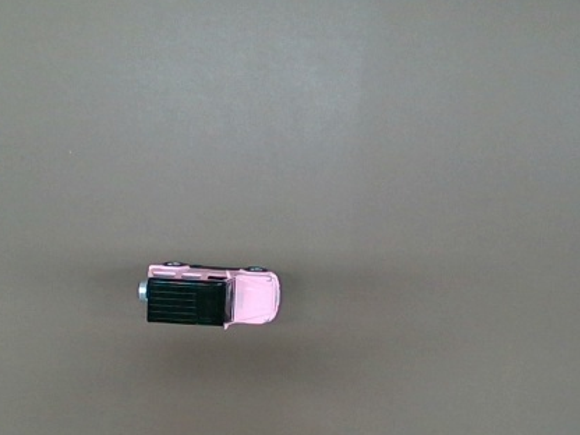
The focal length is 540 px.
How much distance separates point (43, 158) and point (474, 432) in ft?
1.703

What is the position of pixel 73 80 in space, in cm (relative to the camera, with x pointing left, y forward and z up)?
(20.4, 50.4, 12.9)

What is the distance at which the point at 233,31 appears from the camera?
509mm

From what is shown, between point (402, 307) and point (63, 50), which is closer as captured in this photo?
point (63, 50)

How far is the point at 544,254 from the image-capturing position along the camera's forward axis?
55.1cm

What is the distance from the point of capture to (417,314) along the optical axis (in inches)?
21.60

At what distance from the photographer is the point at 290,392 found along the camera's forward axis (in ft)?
1.800

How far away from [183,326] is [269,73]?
0.261 meters

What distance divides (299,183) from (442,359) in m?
0.232

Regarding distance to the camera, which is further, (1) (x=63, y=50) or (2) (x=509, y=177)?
(2) (x=509, y=177)

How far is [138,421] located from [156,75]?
0.349 m

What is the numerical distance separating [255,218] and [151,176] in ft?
0.357

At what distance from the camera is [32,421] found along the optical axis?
53.3 centimetres

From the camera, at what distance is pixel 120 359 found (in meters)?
0.533

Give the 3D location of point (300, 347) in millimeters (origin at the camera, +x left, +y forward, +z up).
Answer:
(-10, 545, -133)

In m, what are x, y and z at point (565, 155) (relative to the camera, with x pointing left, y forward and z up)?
(-0.264, 0.542, 0.059)

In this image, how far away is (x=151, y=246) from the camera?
525 mm

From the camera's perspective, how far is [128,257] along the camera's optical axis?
52.4 cm

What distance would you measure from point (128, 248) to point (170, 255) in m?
0.042

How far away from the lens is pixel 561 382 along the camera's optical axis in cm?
56.6

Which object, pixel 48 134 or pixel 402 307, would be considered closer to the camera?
pixel 48 134
